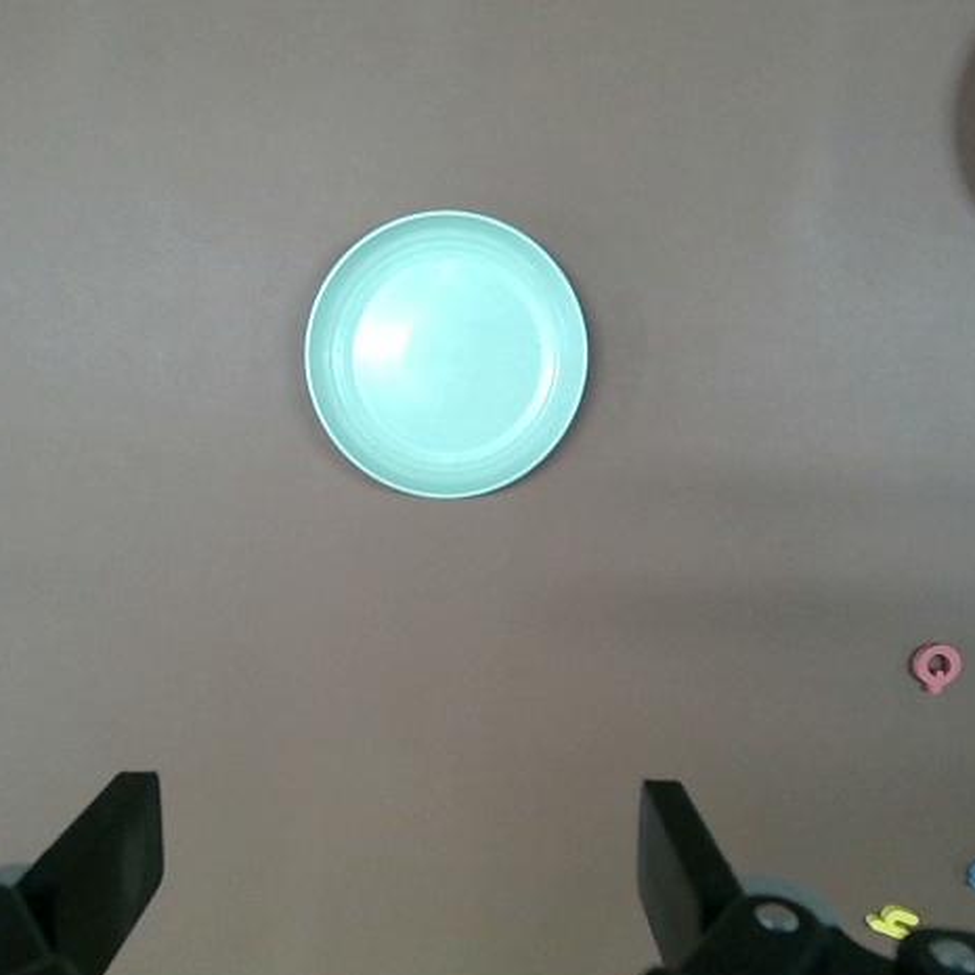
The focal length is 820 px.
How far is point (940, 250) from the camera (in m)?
0.575
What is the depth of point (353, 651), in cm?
63.4
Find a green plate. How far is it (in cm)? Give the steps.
Pixel: (443, 330)
Edge pixels: (446, 212), (446, 497)
Span in pixels = 497 - 212 = 285 px
Real span ~ 19.9 cm
Depth = focal length * real span / span in pixels = 820 * 19.9 / 285 = 57.3 cm
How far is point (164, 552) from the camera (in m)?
0.626
